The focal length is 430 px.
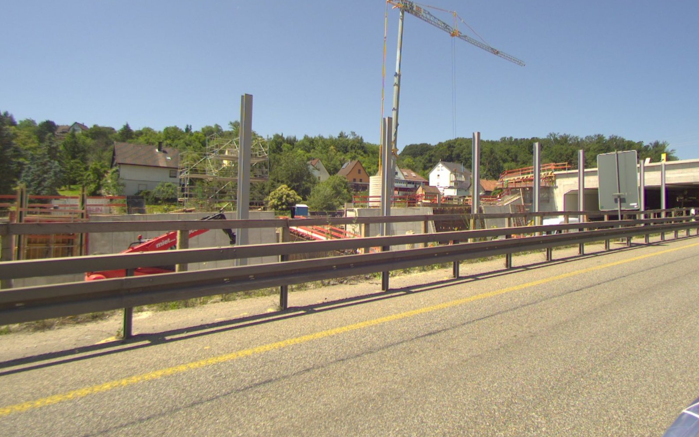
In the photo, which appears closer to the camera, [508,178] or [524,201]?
[524,201]

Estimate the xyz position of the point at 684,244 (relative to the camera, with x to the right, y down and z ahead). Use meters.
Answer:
(11.69, 0.86, 15.25)

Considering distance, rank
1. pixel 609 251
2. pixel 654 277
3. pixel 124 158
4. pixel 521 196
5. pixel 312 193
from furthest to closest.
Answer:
pixel 124 158 → pixel 312 193 → pixel 521 196 → pixel 609 251 → pixel 654 277

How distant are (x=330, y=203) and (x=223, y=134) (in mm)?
31086

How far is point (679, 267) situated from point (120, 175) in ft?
267

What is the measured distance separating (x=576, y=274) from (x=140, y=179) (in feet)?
264

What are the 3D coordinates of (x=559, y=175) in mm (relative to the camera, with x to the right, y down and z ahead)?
(28672, -5685, 59320)

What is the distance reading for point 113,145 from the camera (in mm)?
78050

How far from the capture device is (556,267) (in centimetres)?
980

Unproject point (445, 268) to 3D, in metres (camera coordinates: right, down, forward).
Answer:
(2.10, 1.05, 9.61)

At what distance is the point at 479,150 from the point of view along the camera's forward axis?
17057mm

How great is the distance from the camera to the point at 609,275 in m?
8.66

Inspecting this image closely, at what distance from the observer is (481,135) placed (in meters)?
17.1

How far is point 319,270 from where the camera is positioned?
1384 inches

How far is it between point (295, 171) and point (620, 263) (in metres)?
69.3

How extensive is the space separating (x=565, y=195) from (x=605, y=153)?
47119mm

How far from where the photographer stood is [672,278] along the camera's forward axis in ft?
27.4

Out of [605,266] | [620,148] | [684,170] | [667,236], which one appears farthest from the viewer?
[684,170]

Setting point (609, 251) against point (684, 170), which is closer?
point (609, 251)

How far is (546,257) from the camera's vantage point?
11.3 m

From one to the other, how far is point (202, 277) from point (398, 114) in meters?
45.5

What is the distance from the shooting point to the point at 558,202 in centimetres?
5934
